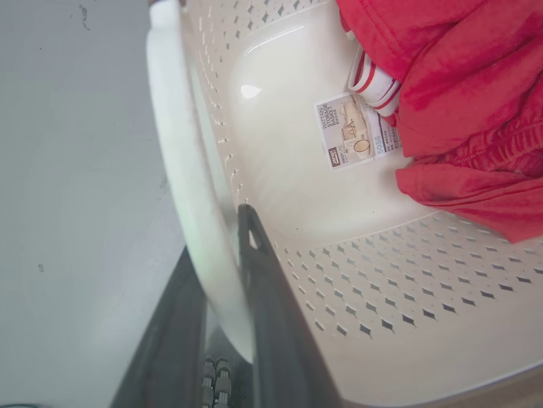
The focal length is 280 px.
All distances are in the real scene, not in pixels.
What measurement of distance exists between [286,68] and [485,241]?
0.758ft

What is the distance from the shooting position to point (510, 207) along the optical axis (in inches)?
9.36

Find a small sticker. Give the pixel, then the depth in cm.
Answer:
[356, 130], 28.1 cm

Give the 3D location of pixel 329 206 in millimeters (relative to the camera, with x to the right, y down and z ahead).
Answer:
(58, 2, 296)

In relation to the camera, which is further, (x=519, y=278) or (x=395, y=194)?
(x=395, y=194)

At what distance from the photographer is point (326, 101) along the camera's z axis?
275 millimetres

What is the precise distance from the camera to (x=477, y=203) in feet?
0.798

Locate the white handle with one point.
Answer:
[183,158]

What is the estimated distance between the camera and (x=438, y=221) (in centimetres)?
28.4

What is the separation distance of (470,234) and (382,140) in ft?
0.369

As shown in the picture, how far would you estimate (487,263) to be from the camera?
232 mm

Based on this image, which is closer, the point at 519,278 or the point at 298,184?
the point at 519,278

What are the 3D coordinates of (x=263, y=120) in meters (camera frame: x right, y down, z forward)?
(-0.008, -0.084, 0.279)

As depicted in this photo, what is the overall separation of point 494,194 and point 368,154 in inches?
4.08

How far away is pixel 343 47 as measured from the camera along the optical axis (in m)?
0.255

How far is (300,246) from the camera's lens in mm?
285

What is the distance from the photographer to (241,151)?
0.275m

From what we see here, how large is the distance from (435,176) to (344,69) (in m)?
0.123
